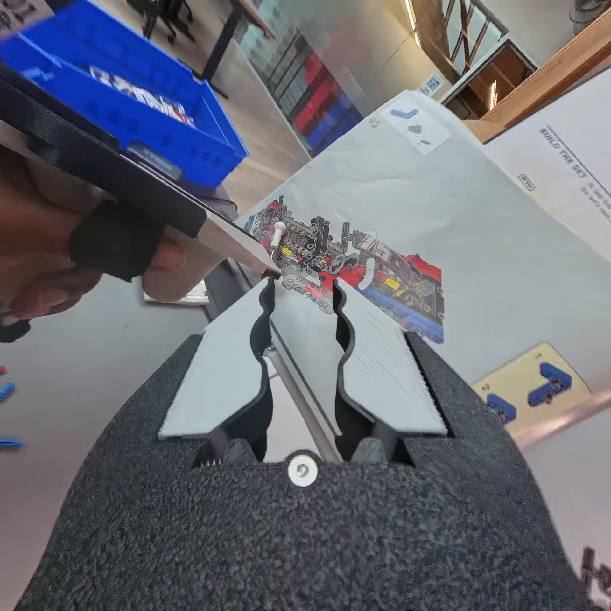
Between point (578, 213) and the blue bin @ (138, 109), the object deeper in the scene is the blue bin @ (138, 109).
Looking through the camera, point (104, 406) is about 23.4 cm away.
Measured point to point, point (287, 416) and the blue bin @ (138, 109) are 46.4 cm apart.
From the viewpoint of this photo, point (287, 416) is 35.9 cm away.
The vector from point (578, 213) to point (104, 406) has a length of 39.8 cm.
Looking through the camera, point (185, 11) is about 323.8 cm away.
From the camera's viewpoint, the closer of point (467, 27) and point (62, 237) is point (62, 237).
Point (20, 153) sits 9.5 cm from the camera.
